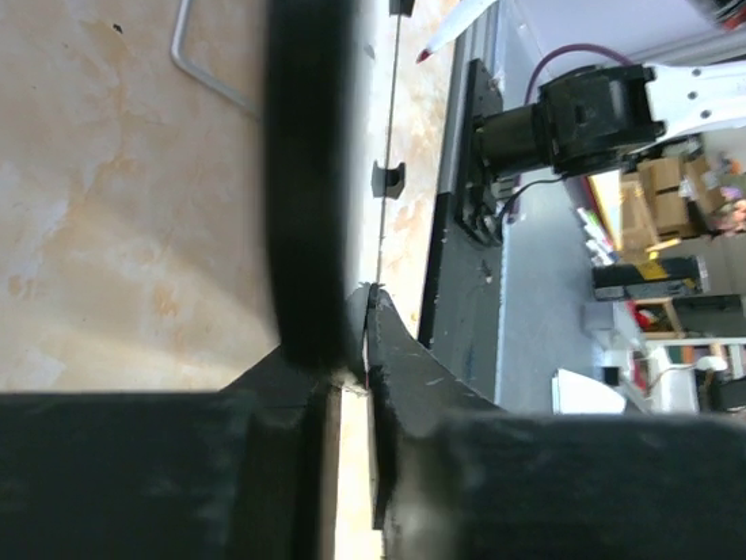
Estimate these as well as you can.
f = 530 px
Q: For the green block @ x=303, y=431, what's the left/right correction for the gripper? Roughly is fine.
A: Green block not visible
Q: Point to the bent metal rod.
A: x=183, y=14
